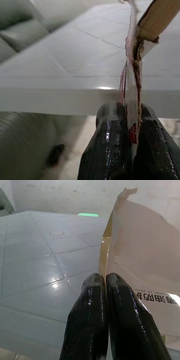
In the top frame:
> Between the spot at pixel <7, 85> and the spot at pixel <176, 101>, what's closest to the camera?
The spot at pixel <176, 101>
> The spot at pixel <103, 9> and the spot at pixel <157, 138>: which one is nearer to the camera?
The spot at pixel <157, 138>
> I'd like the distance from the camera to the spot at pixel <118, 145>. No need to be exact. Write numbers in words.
Sixty-one millimetres
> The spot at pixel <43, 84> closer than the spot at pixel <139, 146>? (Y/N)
N
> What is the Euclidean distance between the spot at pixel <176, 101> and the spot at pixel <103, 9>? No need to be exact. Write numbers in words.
Six hundred ninety-four millimetres
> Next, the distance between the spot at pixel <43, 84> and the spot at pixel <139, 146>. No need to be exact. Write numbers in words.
Two hundred seventeen millimetres
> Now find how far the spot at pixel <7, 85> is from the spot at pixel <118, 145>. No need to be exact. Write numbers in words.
Two hundred sixty-one millimetres
